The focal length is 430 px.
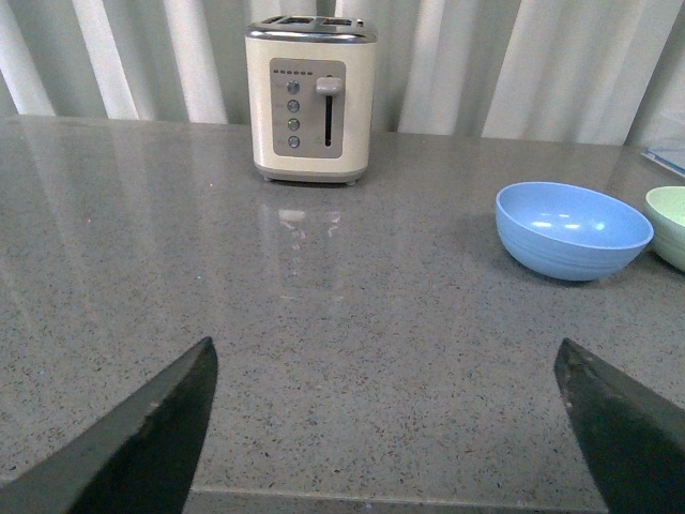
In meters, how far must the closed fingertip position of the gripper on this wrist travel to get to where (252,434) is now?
0.172

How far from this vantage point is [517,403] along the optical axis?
0.269m

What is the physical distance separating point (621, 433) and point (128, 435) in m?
0.088

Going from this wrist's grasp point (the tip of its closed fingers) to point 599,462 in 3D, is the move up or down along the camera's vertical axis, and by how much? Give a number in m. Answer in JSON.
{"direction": "down", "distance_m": 0.019}

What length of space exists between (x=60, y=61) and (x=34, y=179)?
1.149 ft

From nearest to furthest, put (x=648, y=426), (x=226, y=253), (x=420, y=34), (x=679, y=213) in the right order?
(x=648, y=426), (x=226, y=253), (x=679, y=213), (x=420, y=34)

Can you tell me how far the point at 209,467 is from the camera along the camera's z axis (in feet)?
0.740

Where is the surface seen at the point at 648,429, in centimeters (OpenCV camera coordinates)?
(5.4, 2.9, 7.4)

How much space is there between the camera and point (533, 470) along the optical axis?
0.753 feet

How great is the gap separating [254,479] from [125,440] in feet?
0.579

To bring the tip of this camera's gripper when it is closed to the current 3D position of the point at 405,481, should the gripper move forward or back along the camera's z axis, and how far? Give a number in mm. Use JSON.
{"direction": "forward", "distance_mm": 121}

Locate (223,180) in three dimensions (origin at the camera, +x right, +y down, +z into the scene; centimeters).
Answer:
(-15.9, -11.1, 57.1)

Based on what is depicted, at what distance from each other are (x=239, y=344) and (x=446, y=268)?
0.205m

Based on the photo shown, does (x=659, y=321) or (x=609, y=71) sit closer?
(x=659, y=321)

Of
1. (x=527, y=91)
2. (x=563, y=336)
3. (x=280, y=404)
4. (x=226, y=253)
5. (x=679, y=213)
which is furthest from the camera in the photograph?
(x=527, y=91)

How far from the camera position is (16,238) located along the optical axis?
0.426 meters

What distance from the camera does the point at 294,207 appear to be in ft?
1.659

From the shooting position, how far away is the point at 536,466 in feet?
0.761

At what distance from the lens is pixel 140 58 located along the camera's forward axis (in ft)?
2.456

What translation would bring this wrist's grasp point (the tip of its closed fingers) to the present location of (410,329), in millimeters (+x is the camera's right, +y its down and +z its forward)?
(43, 29, 224)

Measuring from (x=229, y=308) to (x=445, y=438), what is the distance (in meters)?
0.189

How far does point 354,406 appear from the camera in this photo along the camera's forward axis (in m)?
0.263

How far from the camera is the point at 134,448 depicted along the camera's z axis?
67 mm

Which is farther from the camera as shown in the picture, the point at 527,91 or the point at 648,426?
the point at 527,91

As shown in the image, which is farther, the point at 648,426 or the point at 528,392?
the point at 528,392

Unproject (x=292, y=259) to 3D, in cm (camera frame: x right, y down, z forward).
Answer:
(-4.7, -0.4, 40.8)

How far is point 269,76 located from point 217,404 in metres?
0.357
